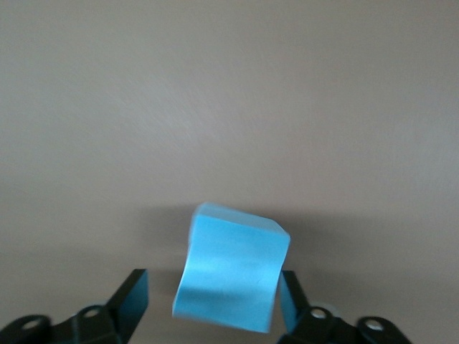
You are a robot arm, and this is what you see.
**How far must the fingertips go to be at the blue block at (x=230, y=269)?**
15 millimeters

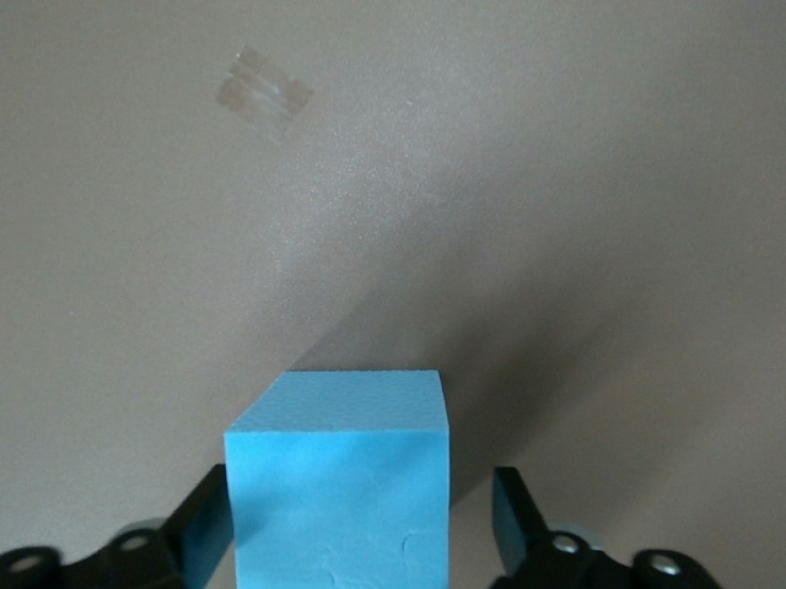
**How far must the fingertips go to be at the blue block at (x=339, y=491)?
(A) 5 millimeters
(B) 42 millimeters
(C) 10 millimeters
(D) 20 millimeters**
(B) 42 millimeters

